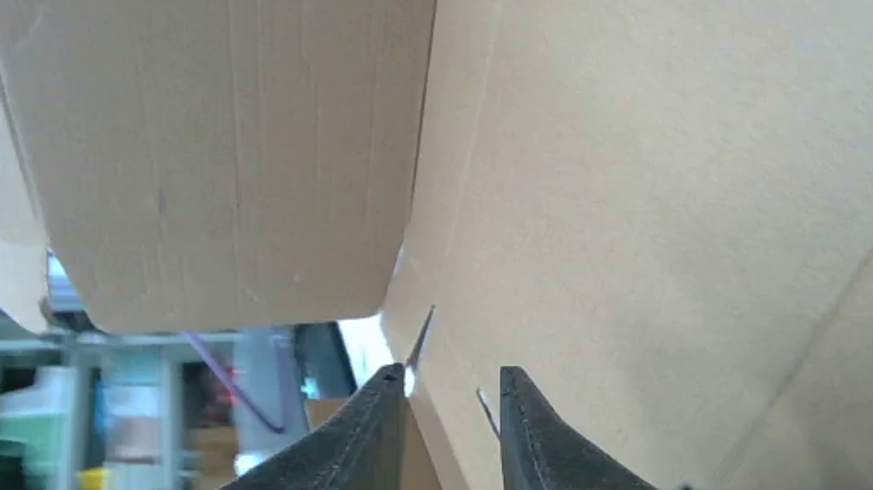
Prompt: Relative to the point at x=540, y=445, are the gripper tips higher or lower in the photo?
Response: higher

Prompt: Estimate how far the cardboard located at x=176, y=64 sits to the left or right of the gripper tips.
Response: 12.5 cm left

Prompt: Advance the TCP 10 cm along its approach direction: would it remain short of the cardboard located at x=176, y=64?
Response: yes

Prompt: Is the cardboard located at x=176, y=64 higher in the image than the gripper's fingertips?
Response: yes

